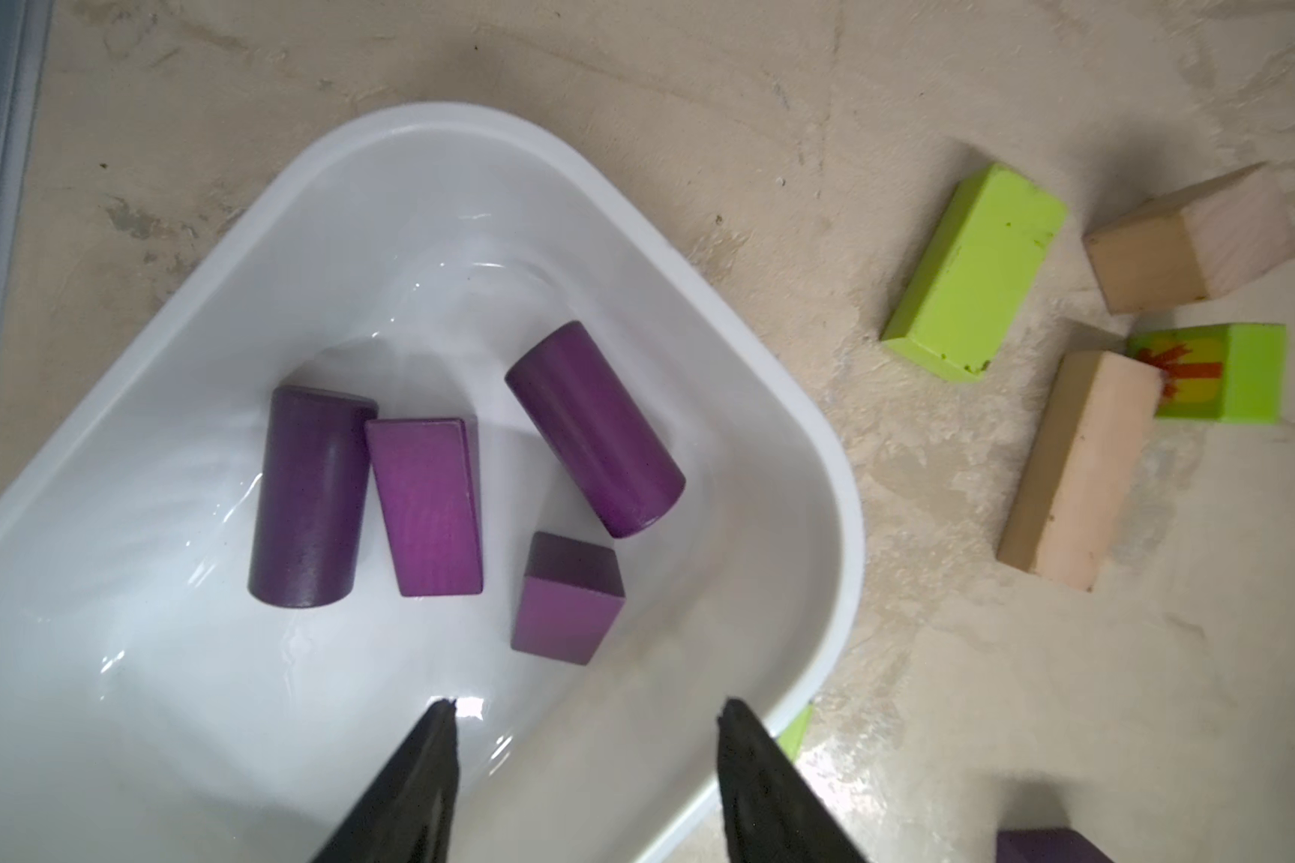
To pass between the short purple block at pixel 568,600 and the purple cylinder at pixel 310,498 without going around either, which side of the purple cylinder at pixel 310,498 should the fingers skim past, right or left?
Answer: right
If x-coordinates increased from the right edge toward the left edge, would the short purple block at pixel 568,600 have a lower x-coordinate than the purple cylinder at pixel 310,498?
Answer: yes
